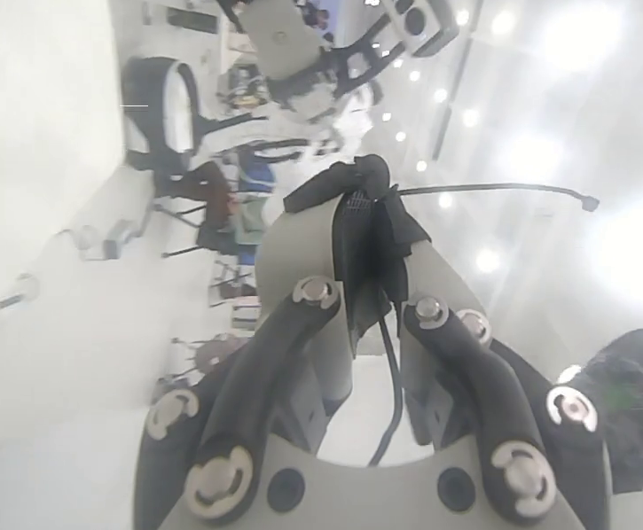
[request] Is the distance from the camera to the spot at pixel [77, 526] greater than the distance to the spot at pixel [574, 265]? Reply YES or NO.
[reply] NO
[request] Which is nearer to us in this shot, the spot at pixel [529, 7] or the spot at pixel [204, 181]? Tell me briefly.
[reply] It's the spot at pixel [204, 181].
[request] Tell me the distance from the viewpoint to the spot at pixel [627, 179]. (Unit: feet) Tell me briefly.
[reply] Roughly 13.3 feet.
[request] State how much farther from the camera the spot at pixel [65, 159] is than the spot at pixel [446, 28]. (Unit: feet) Tell me briefly.
[reply] It's 1.2 feet farther away.
[request] Kindly provide the distance between the spot at pixel [65, 159] and the spot at pixel [574, 265]. (Unit: feet) Tell me briefly.
[reply] ~17.6 feet
[request] need distance the spot at pixel [627, 179] to the spot at pixel [204, 181]
(Unit: feet) Tell me briefly.
[reply] That's roughly 15.0 feet.
